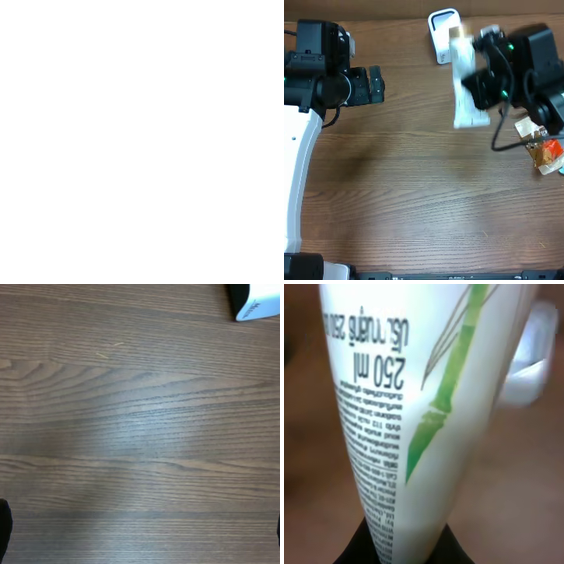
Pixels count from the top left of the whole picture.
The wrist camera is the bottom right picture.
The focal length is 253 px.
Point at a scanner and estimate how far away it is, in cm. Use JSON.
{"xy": [533, 362], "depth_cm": 34.4}
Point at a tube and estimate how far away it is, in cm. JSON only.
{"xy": [390, 401], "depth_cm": 5.9}
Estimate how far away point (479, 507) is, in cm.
34.7
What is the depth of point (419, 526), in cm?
6.6
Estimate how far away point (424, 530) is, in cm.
6.7
